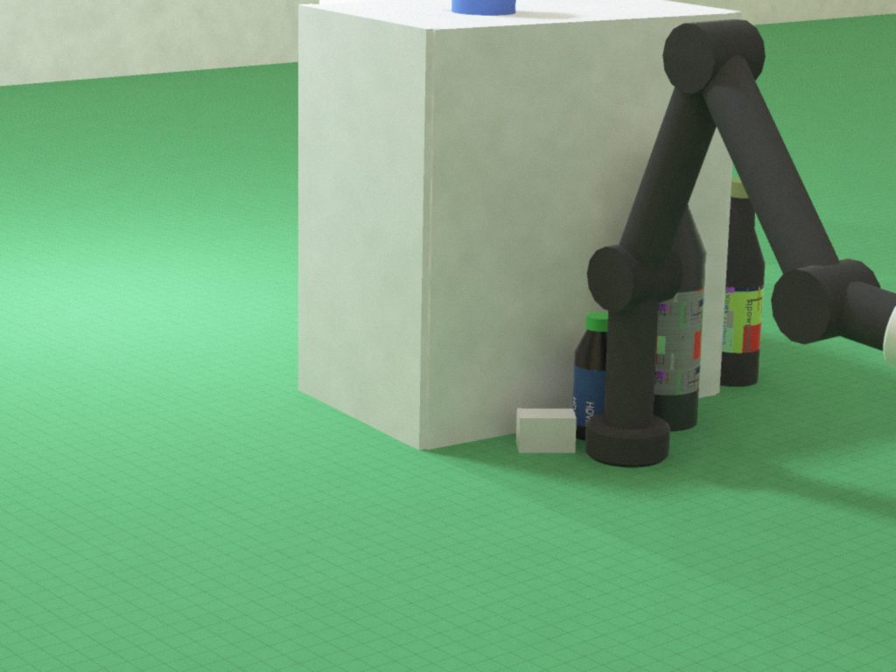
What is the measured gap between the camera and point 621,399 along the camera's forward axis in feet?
6.509

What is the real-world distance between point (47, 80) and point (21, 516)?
2.840m

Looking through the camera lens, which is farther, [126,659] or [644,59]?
[644,59]

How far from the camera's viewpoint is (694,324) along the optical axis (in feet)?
6.828

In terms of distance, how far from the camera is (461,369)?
2028mm

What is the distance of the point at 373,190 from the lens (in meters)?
2.034

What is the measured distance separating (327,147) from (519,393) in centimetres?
32.6

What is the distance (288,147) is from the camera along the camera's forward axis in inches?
147.34

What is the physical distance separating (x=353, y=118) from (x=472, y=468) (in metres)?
0.381

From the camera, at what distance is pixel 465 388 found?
2.035 meters

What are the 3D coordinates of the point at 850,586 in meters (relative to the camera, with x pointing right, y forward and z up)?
(0.340, 1.695, -0.212)

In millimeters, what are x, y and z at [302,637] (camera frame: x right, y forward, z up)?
(-114, 1570, -236)

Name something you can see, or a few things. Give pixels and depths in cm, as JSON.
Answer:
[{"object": "block", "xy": [546, 430], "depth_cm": 202.0}]

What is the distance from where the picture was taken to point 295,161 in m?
3.601

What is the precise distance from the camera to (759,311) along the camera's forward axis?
88.88 inches

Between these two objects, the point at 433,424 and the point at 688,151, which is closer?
the point at 688,151

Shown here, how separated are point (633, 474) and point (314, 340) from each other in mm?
411

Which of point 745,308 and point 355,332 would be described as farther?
point 745,308
